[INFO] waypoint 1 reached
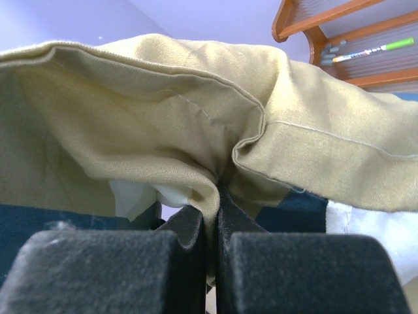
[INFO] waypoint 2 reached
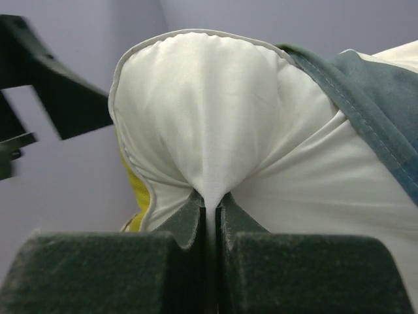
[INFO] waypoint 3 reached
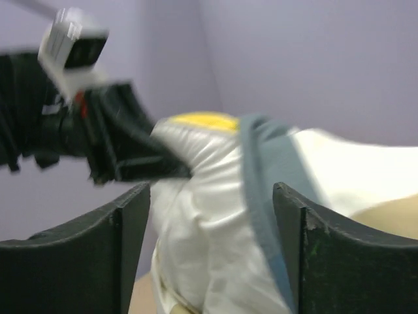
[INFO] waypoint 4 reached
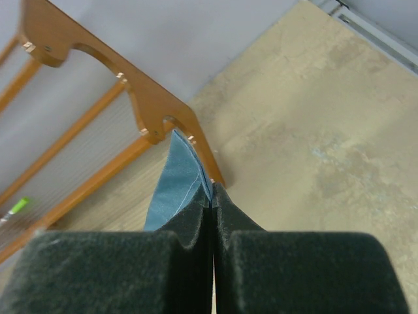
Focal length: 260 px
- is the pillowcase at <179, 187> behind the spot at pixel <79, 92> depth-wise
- no
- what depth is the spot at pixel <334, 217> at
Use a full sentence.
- The spot at pixel <334, 217> appears at a camera distance of 33.4 centimeters.
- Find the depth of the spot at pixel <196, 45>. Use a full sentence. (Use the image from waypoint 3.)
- The distance between the lens and the spot at pixel <196, 45> is 79.9 centimeters.
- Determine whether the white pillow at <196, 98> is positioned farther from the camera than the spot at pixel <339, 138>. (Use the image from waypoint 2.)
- no
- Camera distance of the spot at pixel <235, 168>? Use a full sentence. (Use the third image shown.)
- Measured from the camera, the spot at pixel <235, 168> is 21.2 centimeters away.
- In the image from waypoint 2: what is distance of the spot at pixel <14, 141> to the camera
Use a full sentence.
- The z-distance from the camera to the spot at pixel <14, 141> is 19.4 centimeters.
